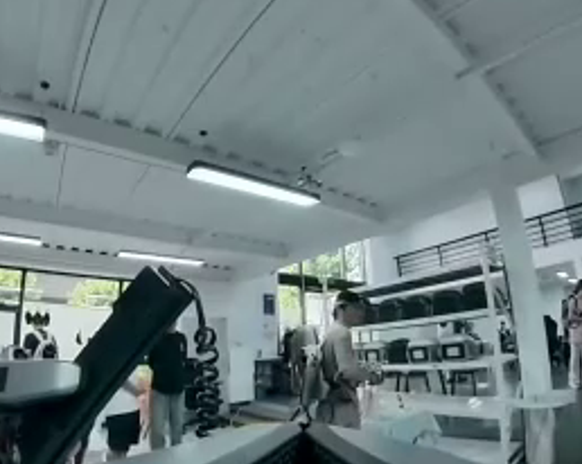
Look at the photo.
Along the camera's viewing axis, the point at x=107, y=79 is 6.5 ft out.
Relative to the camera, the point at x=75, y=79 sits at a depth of 6.3 ft.
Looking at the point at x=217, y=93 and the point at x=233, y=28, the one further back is the point at x=217, y=93.
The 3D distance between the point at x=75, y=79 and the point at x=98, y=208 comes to 7.2 ft.
